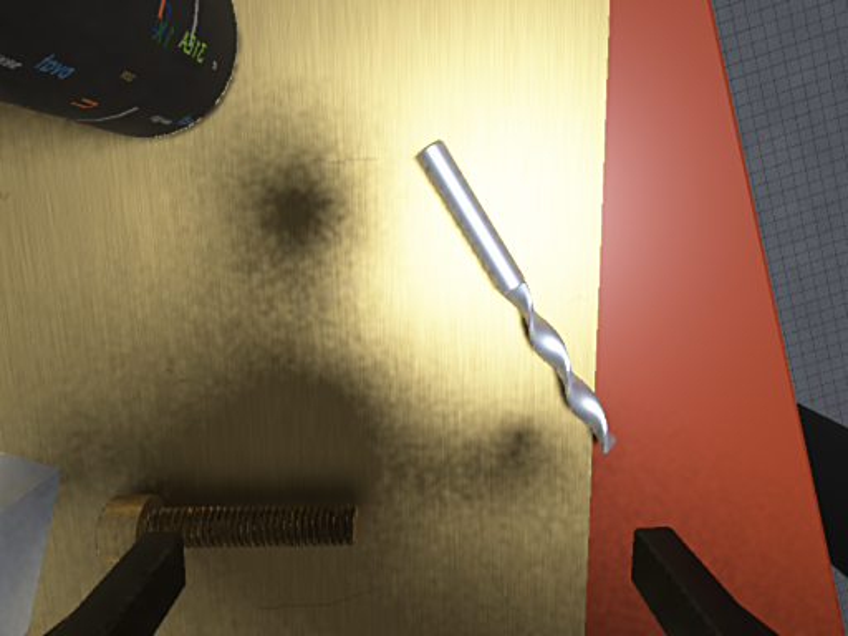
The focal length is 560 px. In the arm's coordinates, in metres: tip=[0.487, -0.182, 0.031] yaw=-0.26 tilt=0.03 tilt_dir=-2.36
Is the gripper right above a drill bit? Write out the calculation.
Drill bit: at (510, 280)
Spot straight below the gripper: (414, 416)
Error right in the picture: about 0.027 m
Error up in the picture: about 0.043 m
Picture right, in the arm's axes = (cos(yaw), sin(yaw)) = (cos(-0.26), sin(-0.26)) = (0.966, -0.257)
Picture up, in the arm's axes = (-sin(yaw), cos(yaw)) = (0.257, 0.966)
Move = error right * picture right + error up * picture up = 0.027 * (0.966, -0.257) + 0.043 * (0.257, 0.966) = (0.037, 0.035) m
Goal = tip + move = (0.487, -0.182) + (0.037, 0.035) = (0.524, -0.147) m
Length of the move = sqrt(0.037^2 + 0.035^2) = 0.051 m
Lined up (within 0.02 m)? 0.051 >= 0.02, so no
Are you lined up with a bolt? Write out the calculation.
Bolt: at (222, 525)
Spot straight below the gripper: (414, 416)
Error right in the picture: about -0.055 m
Error up in the picture: about -0.028 m
Picture right, in the arm's axes = (cos(yaw), sin(yaw)) = (cos(-0.26), sin(-0.26)) = (0.966, -0.257)
Picture up, in the arm's axes = (-sin(yaw), cos(yaw)) = (0.257, 0.966)
Move = error right * picture right + error up * picture up = -0.055 * (0.966, -0.257) + (-0.028) * (0.257, 0.966) = (-0.060, -0.013) m
Goal = tip + move = (0.487, -0.182) + (-0.060, -0.013) = (0.427, -0.195) m
Length of the move = sqrt((-0.060)^2 + (-0.013)^2) = 0.061 m
Lined up (within 0.02 m)? 0.061 >= 0.02, so no
